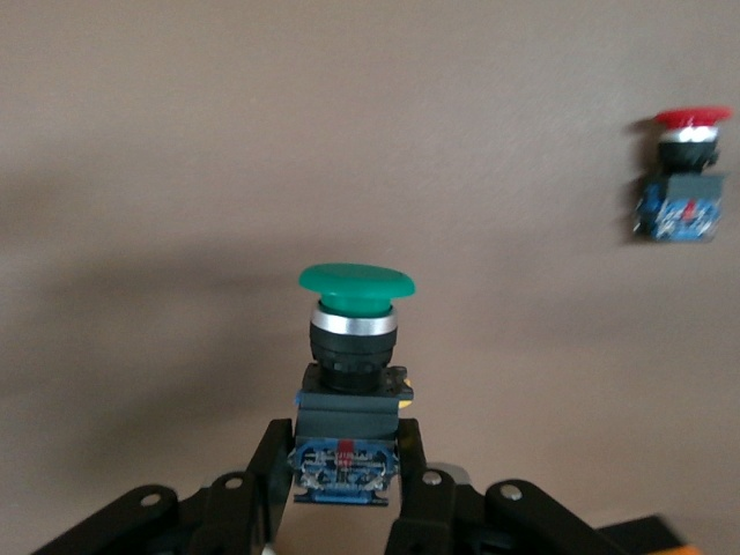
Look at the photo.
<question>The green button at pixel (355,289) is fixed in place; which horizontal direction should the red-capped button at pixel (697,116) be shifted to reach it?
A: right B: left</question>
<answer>B</answer>
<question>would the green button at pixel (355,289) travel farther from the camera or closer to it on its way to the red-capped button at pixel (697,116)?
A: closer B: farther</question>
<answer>B</answer>
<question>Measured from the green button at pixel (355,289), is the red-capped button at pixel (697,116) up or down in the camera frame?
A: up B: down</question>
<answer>A</answer>
